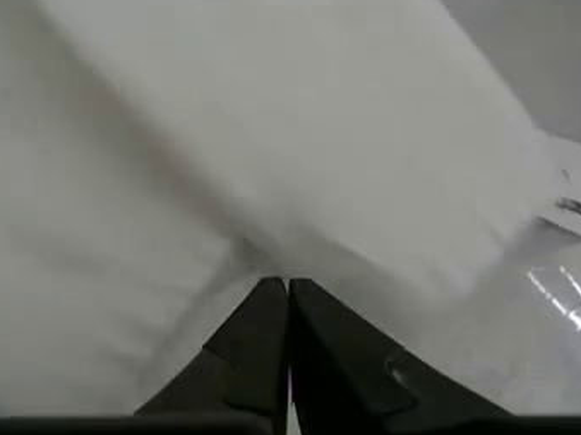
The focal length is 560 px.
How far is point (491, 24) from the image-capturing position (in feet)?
0.799

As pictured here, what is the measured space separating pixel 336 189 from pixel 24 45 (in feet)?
0.298

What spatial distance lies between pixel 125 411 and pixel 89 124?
68mm

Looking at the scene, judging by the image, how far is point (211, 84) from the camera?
0.491 feet

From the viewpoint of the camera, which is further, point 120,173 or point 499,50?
point 499,50

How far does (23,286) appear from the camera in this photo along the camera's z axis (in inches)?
4.38

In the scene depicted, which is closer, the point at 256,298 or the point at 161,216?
the point at 256,298

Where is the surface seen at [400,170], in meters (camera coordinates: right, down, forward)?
(0.034, -0.015, 0.178)

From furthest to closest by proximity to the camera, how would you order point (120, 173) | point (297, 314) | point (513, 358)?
point (513, 358)
point (120, 173)
point (297, 314)

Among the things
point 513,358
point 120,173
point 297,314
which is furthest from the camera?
point 513,358

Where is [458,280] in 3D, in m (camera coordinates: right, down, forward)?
(0.051, 0.019, 0.178)

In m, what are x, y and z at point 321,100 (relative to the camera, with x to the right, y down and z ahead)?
(0.009, -0.036, 0.170)

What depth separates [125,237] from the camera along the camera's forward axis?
0.126 metres

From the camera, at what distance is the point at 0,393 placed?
4.14 inches

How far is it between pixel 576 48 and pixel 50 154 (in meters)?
0.254

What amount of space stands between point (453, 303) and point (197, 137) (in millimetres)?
95

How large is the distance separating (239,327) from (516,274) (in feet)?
0.477

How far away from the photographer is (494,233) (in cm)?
19.3

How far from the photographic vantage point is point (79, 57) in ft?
0.433

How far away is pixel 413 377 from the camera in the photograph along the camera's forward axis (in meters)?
0.068

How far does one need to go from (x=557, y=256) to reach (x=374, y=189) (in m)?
0.089

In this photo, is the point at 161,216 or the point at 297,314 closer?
the point at 297,314

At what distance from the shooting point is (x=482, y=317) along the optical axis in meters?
0.186
